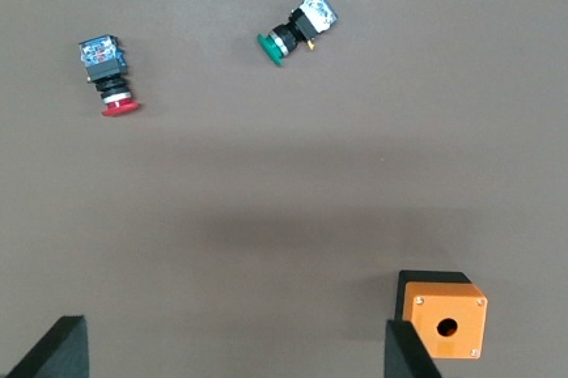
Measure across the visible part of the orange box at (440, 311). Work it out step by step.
Physical span ≈ 9.1 cm
Edges: (438, 358), (443, 273)
Span in pixels = √((443 − 438)² + (358 − 273)²) = 85 px
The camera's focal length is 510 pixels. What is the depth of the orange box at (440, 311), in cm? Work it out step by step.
Distance from the camera = focal length × physical span ÷ span in pixels = 510 × 9.1 ÷ 85 = 54.6 cm
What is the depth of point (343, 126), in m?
0.550
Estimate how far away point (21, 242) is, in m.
0.572
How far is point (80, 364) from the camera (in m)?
0.147
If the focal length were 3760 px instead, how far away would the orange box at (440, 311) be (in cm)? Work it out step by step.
Distance from the camera = focal length × physical span ÷ span in pixels = 3760 × 9.1 ÷ 85 = 402.5 cm
